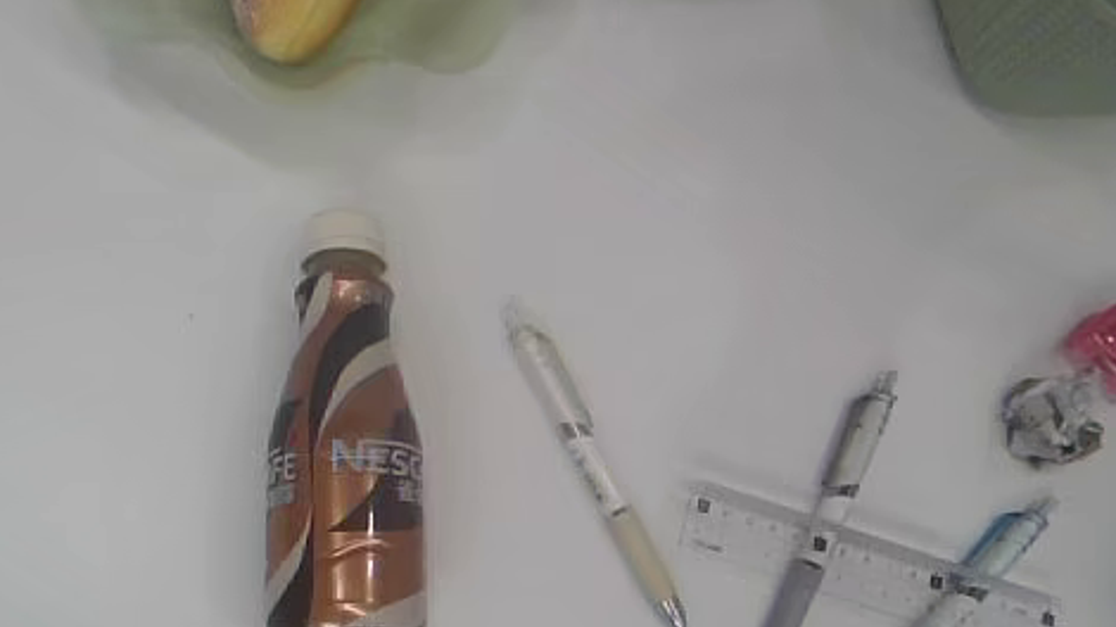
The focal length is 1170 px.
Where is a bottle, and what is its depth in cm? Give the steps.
Position in the image: (343, 454)
Opposite edges: (271, 431), (416, 431)
Size in pixels = 416 - 271 = 145 px
Actual size ≈ 5.2 cm
Distance = focal length * actual size / size in pixels = 1170 * 5.2 / 145 = 42.0 cm
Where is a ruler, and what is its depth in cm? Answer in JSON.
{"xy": [886, 578], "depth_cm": 47.9}
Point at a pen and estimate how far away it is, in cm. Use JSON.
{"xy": [537, 355], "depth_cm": 47.2}
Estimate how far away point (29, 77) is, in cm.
47.3
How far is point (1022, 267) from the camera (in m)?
0.52
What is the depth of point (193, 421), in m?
0.45
